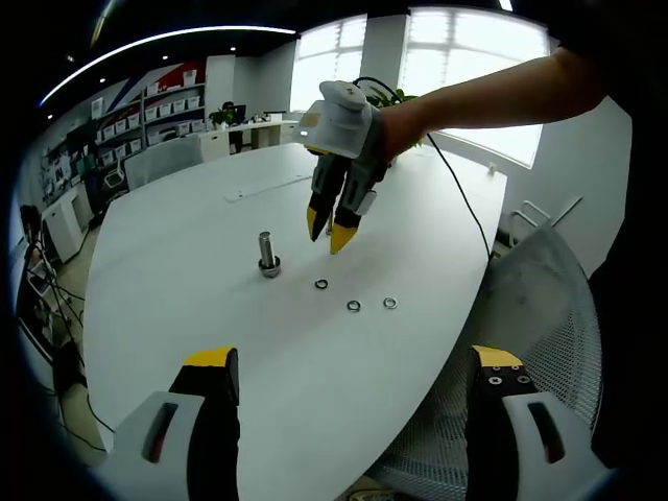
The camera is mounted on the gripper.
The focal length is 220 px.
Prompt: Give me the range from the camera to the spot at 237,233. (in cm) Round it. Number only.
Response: 40

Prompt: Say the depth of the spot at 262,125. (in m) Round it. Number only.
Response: 2.44

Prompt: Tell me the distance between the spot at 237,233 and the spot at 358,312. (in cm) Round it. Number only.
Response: 28

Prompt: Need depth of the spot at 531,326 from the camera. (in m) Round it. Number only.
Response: 0.21

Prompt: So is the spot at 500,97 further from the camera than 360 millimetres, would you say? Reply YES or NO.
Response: NO

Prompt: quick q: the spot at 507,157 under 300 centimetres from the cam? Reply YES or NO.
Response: YES

